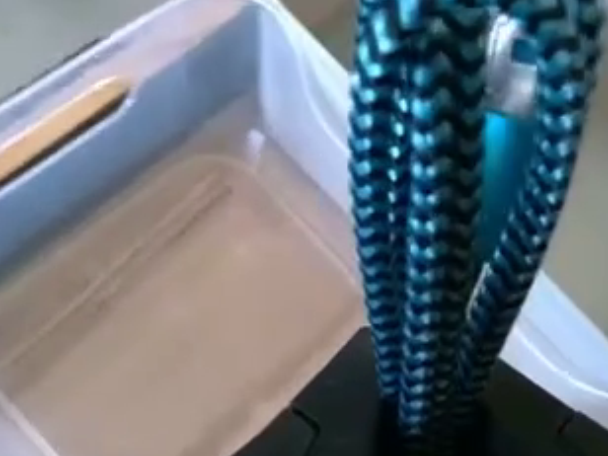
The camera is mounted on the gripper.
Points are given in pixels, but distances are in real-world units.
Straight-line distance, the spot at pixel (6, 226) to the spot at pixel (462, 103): 177mm.
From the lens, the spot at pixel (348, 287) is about 244mm away.
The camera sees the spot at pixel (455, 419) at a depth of 76mm.
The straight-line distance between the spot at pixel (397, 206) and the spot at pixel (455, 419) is 31mm.
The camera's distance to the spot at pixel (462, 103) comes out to 53mm.
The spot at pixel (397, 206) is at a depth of 61mm.
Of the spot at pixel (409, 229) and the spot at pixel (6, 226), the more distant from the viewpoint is the spot at pixel (6, 226).
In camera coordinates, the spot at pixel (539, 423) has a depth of 69mm.
